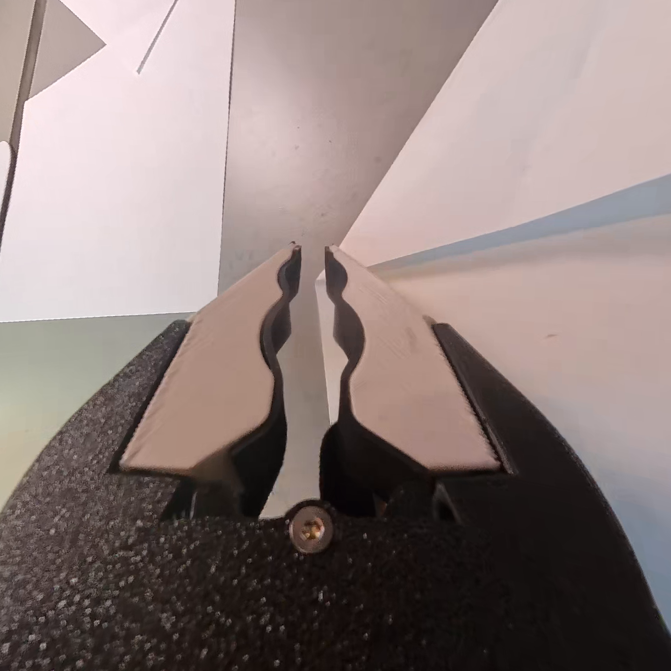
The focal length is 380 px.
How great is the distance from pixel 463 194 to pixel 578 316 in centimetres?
5.5

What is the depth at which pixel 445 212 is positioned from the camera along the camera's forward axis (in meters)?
0.135

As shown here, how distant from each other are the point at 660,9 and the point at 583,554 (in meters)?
0.149

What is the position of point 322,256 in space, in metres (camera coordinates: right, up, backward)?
(-0.006, 0.036, -0.161)

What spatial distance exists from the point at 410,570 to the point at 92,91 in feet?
1.221

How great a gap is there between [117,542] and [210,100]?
22.5cm

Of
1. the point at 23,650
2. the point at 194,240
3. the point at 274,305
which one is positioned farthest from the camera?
the point at 194,240

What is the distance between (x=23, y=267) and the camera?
30.3 cm

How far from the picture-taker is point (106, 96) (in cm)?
25.8

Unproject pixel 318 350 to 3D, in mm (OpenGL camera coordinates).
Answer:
(-8, -4, -160)

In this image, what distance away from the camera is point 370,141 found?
0.496 ft

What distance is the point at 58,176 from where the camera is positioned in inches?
11.26

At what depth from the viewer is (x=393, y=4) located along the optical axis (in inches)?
5.80

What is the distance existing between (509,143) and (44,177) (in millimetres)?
362

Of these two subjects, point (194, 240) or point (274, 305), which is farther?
point (194, 240)

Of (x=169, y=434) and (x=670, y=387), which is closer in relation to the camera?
(x=169, y=434)

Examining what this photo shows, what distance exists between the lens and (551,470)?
0.227ft

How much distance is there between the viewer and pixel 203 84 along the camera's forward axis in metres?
0.205

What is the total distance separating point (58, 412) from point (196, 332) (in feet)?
0.760

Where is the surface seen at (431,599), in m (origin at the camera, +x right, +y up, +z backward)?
(0.011, -0.031, -0.051)

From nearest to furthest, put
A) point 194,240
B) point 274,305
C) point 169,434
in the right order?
1. point 169,434
2. point 274,305
3. point 194,240

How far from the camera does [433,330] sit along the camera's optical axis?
97mm

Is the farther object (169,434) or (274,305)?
(274,305)
